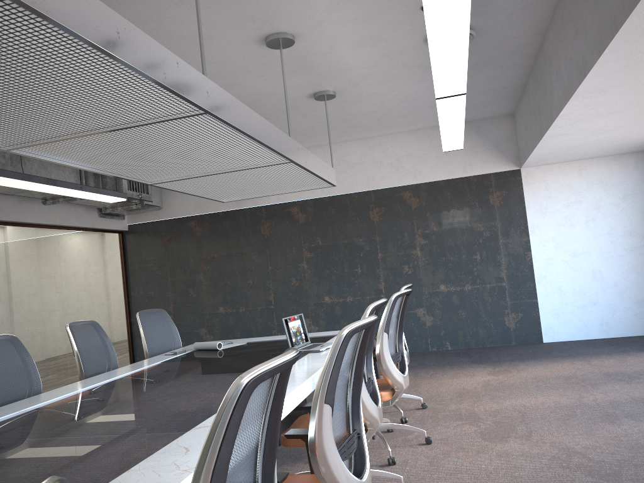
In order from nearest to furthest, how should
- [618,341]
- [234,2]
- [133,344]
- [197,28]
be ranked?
[234,2]
[197,28]
[618,341]
[133,344]

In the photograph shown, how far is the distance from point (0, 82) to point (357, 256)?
21.9ft

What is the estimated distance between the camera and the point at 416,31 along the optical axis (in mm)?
4874

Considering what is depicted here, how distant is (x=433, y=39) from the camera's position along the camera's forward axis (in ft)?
9.15

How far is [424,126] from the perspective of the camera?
8353 mm

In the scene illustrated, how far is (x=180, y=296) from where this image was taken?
9.39 metres

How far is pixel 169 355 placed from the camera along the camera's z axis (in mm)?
5132

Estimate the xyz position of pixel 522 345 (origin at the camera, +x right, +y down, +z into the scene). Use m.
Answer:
(2.87, 1.49, 7.98)

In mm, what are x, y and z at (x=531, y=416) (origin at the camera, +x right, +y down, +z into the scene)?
(1711, 1428, 4563)

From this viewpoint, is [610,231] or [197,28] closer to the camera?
[197,28]

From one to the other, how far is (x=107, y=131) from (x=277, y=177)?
2.33m

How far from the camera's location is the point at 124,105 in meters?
2.86

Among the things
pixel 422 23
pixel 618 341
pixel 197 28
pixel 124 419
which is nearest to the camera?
pixel 124 419

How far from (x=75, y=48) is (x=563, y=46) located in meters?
3.90

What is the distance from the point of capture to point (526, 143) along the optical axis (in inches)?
286

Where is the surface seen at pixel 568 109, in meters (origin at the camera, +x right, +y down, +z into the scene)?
(2.17, -1.16, 4.92)

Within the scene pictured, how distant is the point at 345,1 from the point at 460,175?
4662mm

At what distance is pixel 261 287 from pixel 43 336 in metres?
3.23

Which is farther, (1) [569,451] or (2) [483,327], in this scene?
(2) [483,327]

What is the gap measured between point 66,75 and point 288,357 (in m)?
1.76

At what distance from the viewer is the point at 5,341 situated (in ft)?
13.1

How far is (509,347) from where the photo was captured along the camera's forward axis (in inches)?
312

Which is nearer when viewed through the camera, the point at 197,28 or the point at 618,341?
the point at 197,28
